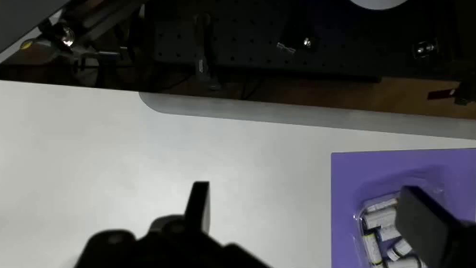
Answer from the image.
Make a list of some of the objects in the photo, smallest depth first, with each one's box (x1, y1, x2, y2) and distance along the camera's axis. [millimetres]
white glue stick: [362, 207, 396, 230]; 613 mm
white glue stick: [362, 233, 382, 266]; 632 mm

